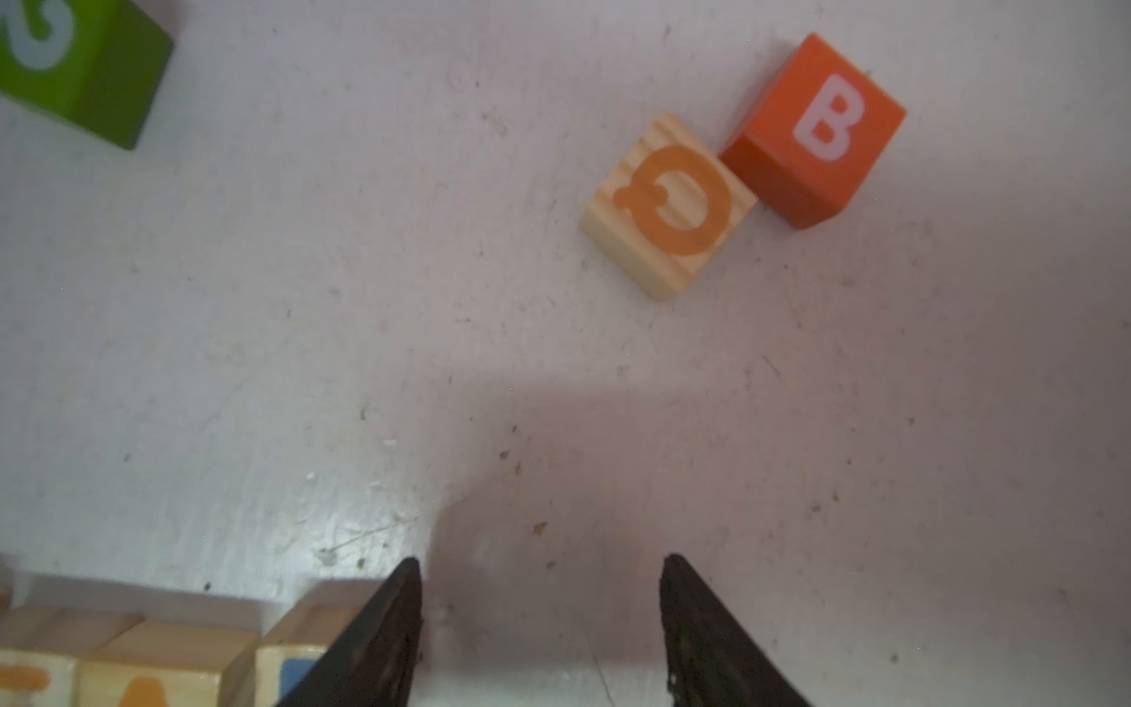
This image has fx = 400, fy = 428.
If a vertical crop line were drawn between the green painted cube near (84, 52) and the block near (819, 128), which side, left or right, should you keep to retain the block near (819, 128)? Right.
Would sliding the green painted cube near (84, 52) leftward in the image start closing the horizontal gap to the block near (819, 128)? No.
